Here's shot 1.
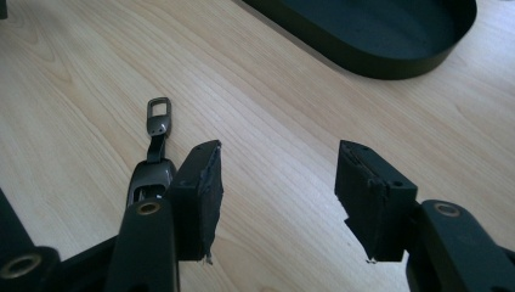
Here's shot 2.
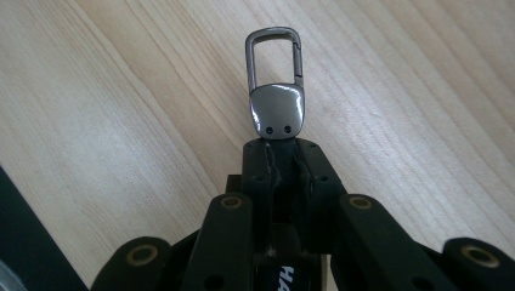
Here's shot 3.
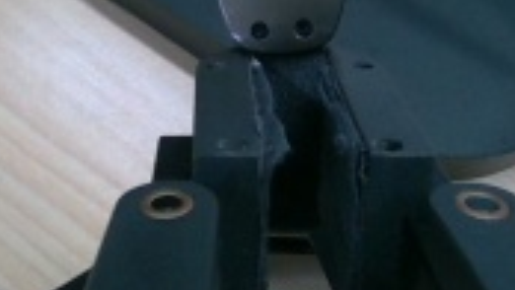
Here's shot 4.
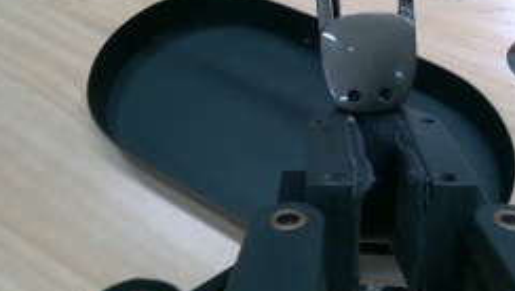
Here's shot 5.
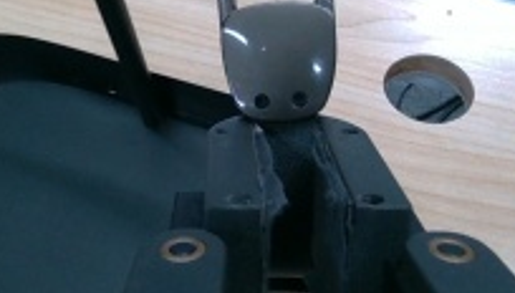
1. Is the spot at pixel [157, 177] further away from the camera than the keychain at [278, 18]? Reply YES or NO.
YES
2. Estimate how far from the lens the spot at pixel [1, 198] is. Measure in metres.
Somewhere near 0.281 meters.
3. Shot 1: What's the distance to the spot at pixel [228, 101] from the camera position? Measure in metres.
Close to 0.250 meters.
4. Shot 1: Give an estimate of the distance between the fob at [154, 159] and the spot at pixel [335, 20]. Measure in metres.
Somewhere around 0.238 meters.
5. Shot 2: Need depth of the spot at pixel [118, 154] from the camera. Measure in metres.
Roughly 0.137 meters.
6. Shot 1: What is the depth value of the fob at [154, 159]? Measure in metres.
The camera is 0.212 meters from the fob at [154, 159].
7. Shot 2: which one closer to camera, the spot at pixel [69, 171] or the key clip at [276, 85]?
Should be the key clip at [276, 85].
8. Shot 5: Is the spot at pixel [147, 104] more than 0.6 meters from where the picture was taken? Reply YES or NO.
NO
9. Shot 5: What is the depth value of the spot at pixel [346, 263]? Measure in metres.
0.081 meters.
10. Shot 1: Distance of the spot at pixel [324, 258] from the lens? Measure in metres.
Looks like 0.192 meters.
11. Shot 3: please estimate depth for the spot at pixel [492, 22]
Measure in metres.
I'd estimate 0.300 meters.
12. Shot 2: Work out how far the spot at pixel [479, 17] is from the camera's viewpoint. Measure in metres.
0.127 meters, roughly.
